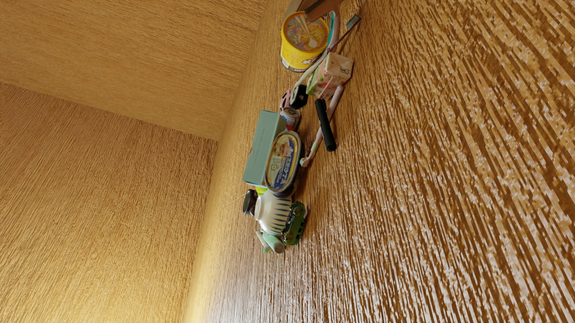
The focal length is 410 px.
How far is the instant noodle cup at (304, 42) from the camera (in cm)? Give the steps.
Opposite edges: (303, 11), (303, 72)
Actual span ≈ 15.3 cm
Span in pixels = 72 - 11 = 61 px
Distance from the camera = focal length * actual span / span in pixels = 410 * 15.3 / 61 = 102.8 cm
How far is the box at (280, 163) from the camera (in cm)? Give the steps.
Opposite edges: (290, 129), (276, 197)
Actual span ≈ 17.9 cm
Span in pixels = sqrt((290 - 276)^2 + (197 - 129)^2) = 69 px
Distance from the camera = focal length * actual span / span in pixels = 410 * 17.9 / 69 = 106.4 cm
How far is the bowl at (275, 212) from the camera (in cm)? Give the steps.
Opposite edges: (273, 195), (262, 231)
Actual span ≈ 8.9 cm
Span in pixels = sqrt((273 - 262)^2 + (231 - 195)^2) = 38 px
Distance from the camera = focal length * actual span / span in pixels = 410 * 8.9 / 38 = 96.0 cm
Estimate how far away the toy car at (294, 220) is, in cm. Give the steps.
Opposite edges: (300, 202), (286, 245)
Actual span ≈ 9.2 cm
Span in pixels = sqrt((300 - 286)^2 + (245 - 202)^2) = 45 px
Distance from the camera = focal length * actual span / span in pixels = 410 * 9.2 / 45 = 83.8 cm
